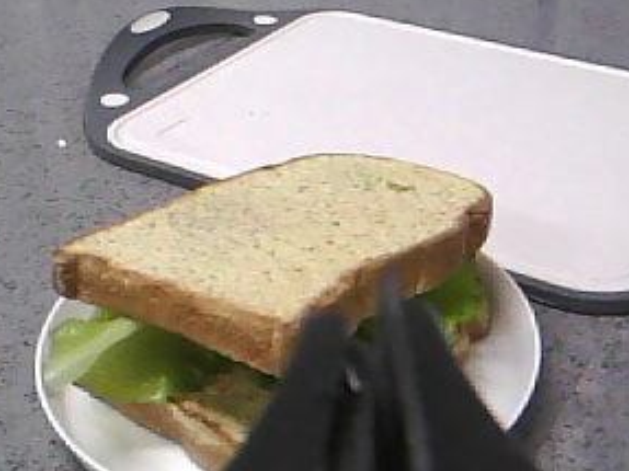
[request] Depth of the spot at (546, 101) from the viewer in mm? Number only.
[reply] 605
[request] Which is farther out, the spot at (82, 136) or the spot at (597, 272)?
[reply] spot at (82, 136)
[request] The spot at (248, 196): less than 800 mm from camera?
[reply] yes
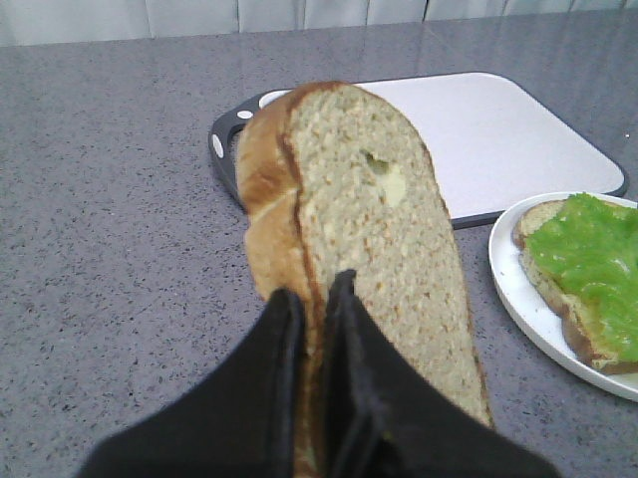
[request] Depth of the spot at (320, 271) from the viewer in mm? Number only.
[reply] 118
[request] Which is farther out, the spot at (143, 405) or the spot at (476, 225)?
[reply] spot at (476, 225)
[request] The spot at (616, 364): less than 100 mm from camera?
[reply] no
